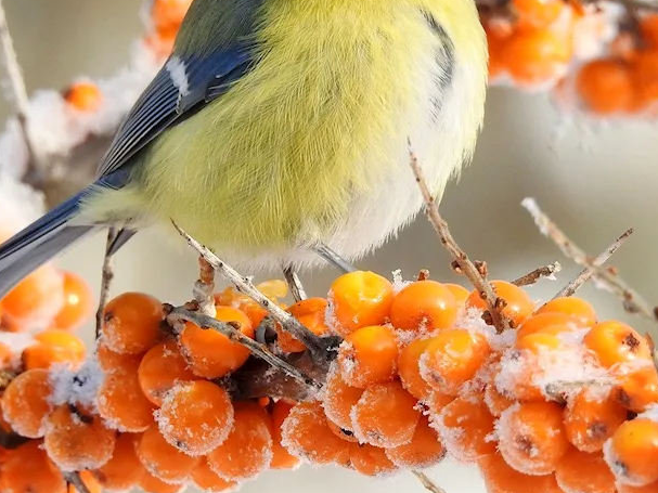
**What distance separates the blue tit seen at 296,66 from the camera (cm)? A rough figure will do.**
30 centimeters

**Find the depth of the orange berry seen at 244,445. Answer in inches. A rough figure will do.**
9 inches

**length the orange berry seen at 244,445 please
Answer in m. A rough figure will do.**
0.01 meters

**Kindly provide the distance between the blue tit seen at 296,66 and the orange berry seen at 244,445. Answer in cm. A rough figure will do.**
8 centimeters

